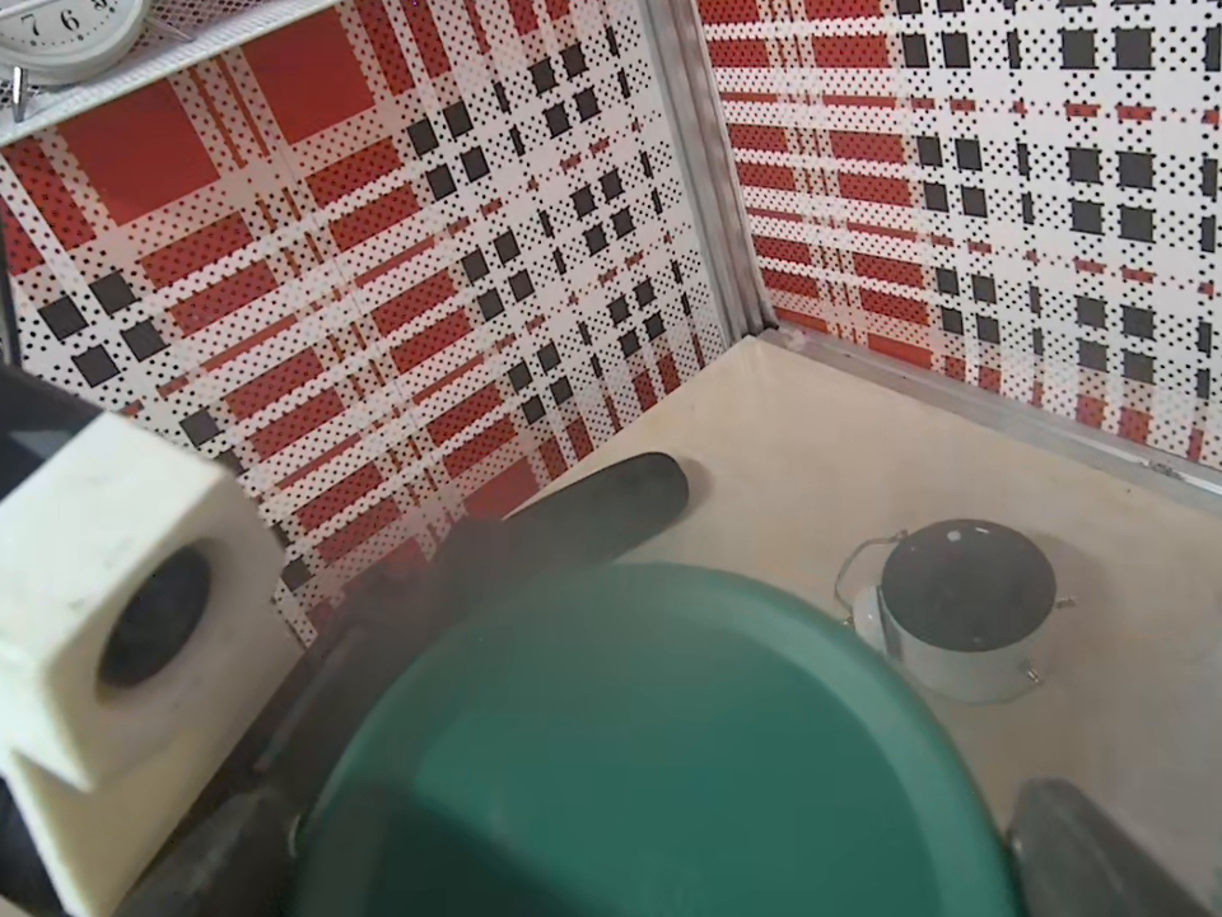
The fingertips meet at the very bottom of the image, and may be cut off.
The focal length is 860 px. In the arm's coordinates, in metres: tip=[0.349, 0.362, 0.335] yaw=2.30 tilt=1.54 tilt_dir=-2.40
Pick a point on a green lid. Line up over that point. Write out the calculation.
Green lid: pixel (654, 885)
Spot straight below the gripper: (645, 867)
Error right in the image ≈ 0.002 m
Error up in the image ≈ -0.005 m
Image right, in the arm's axes = (cos(yaw), sin(yaw)) = (cos(2.30), sin(2.30)) = (-0.666, 0.746)
Image up, in the arm's axes = (-sin(yaw), cos(yaw)) = (-0.746, -0.666)
Move = error right × image right + error up × image up = 0.002 × (-0.666, 0.746) + (-0.005) × (-0.746, -0.666) = (0.002, 0.005) m
New position = tip + move = (0.349, 0.362) + (0.002, 0.005) = (0.351, 0.367) m
Length of the move = √(0.002² + 0.005²) = 0.005 m
Lined up to begin with (within 0.02 m)? 0.005 < 0.02, so yes
